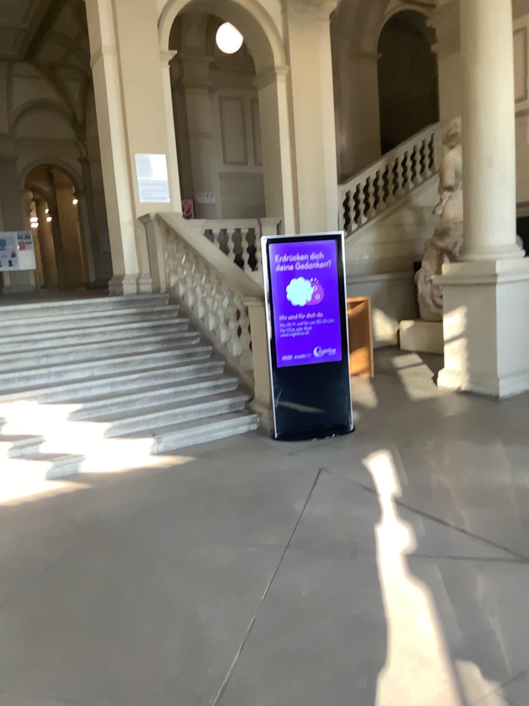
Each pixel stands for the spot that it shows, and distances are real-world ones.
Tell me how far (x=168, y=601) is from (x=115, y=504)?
1.35 metres

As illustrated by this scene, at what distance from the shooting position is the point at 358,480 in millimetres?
4121

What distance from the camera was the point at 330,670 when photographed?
223 centimetres

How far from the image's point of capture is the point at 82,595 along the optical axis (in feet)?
9.30

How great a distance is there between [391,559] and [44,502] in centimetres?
246

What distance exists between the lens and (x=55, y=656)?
240cm

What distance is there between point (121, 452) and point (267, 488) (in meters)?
1.53

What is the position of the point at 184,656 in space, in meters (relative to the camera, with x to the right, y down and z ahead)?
(-0.32, 1.26, 2.36)

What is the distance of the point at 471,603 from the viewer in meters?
2.57

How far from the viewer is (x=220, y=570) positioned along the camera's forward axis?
2984 millimetres

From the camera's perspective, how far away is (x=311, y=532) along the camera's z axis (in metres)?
3.36

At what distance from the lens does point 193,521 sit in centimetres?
361

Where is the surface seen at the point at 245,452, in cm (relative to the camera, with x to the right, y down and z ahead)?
(-15, 91, 497)

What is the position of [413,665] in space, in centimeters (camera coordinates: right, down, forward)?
(57, 121, 221)

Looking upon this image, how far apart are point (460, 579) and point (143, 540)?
1748 millimetres

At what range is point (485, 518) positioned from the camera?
3393mm
